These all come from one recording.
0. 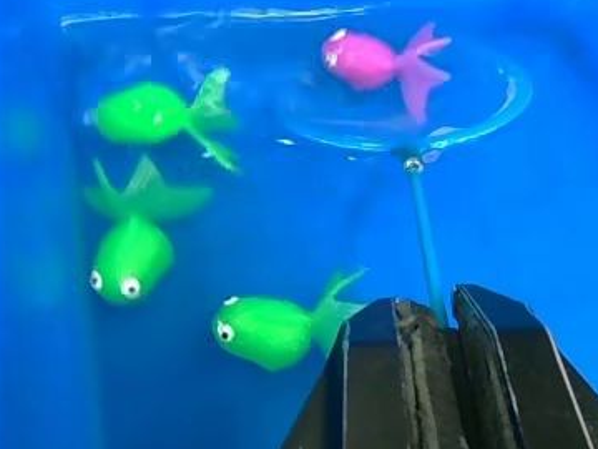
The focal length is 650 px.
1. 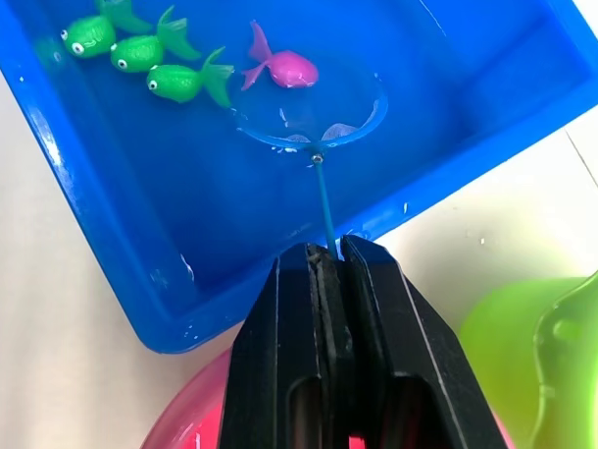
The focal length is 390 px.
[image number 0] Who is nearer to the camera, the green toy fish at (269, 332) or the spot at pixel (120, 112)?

The green toy fish at (269, 332) sits closer.

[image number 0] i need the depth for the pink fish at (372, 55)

The camera is 20.0 centimetres from the pink fish at (372, 55).

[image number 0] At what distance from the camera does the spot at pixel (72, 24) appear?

It's roughly 20.2 centimetres from the lens.

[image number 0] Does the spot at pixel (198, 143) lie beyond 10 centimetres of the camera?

Yes

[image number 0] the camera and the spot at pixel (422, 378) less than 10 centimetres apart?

Yes

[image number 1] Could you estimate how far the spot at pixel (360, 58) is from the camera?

Approximately 21.0 centimetres.

